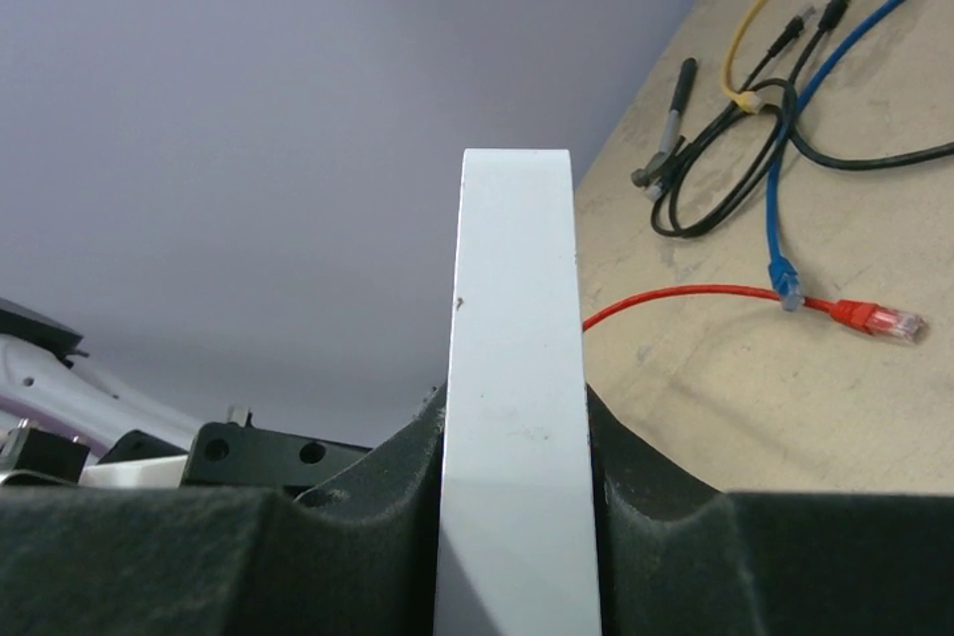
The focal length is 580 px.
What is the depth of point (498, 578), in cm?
7.5
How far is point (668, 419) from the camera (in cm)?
37.4
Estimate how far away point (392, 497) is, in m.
0.081
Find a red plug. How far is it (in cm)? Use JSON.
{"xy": [872, 318], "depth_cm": 27.6}
